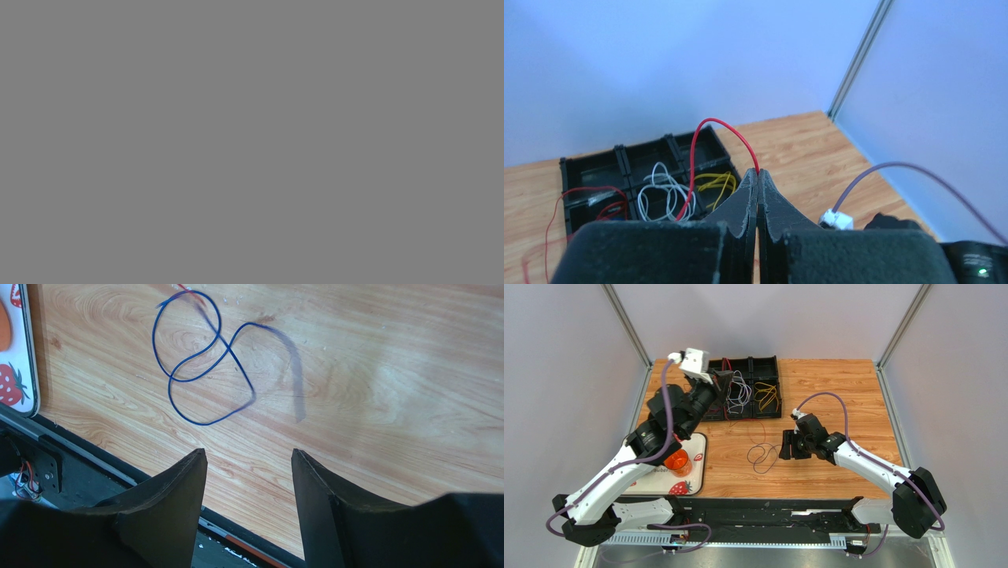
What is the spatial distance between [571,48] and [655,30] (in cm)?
16.6

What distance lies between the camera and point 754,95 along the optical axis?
32.07 inches

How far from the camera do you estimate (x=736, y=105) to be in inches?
31.96

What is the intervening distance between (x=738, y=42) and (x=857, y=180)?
1.741 ft

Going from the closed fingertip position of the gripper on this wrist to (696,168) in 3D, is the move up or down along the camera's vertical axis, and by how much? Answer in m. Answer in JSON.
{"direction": "down", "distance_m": 0.039}

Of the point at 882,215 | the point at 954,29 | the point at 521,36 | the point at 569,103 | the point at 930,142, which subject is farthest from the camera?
the point at 930,142

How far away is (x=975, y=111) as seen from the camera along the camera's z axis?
626 mm

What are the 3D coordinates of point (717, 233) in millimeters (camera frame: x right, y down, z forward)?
(-6, 12, 33)

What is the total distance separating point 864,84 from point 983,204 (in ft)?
1.60

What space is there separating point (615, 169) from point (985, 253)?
2.429 feet

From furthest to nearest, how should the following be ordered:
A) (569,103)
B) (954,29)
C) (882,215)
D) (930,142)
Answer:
(930,142), (954,29), (569,103), (882,215)

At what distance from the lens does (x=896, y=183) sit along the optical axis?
2.801 ft

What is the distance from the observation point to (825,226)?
16.05 inches

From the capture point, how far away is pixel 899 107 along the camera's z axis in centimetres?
80.3

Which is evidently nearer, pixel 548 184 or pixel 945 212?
pixel 548 184

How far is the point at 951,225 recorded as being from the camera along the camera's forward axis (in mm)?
733

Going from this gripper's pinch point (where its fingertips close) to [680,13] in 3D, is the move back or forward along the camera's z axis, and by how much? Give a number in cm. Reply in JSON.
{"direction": "forward", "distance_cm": 40.0}

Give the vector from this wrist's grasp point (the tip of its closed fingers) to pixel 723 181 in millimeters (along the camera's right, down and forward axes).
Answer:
(-98, 79, 535)

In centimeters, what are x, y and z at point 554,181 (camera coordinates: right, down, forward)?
(-49.9, 9.0, 61.2)

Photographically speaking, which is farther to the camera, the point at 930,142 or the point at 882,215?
the point at 930,142

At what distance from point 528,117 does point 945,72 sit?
1.01m

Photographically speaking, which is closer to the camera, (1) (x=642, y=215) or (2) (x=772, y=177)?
(1) (x=642, y=215)

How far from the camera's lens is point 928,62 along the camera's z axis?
70.1 centimetres

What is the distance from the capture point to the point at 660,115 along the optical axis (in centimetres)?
71.0

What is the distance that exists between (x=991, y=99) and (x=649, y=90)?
0.82 m

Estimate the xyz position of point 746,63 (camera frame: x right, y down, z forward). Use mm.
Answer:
(-36, -225, 716)

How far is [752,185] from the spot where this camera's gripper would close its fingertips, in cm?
3.4
